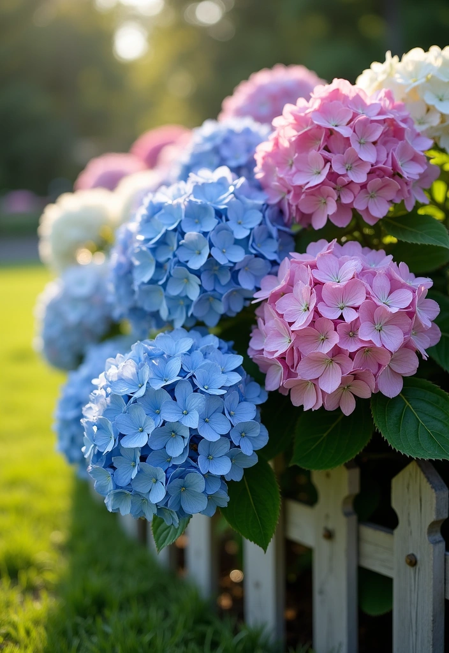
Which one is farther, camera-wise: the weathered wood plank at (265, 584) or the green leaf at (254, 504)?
The weathered wood plank.

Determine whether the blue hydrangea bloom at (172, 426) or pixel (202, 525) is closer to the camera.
The blue hydrangea bloom at (172, 426).

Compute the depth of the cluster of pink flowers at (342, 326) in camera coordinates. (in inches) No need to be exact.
~33 in.

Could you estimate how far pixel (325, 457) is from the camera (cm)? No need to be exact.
~90 cm.

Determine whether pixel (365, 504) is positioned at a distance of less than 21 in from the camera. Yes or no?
No.

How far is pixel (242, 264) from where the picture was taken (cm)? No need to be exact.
~96 cm.

